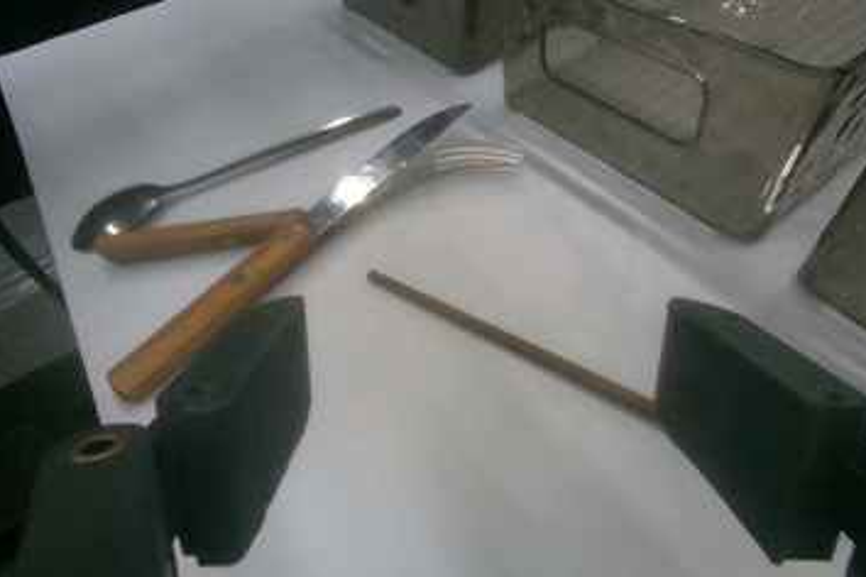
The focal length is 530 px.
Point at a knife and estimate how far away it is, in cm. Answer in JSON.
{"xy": [155, 360], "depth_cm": 20.2}
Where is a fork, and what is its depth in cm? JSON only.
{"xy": [138, 245], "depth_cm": 24.3}
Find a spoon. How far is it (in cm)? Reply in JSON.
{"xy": [135, 201], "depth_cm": 26.9}
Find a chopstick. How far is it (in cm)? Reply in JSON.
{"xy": [558, 365], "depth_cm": 19.1}
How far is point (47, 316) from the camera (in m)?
1.110
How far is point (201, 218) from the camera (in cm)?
26.6
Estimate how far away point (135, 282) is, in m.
0.244
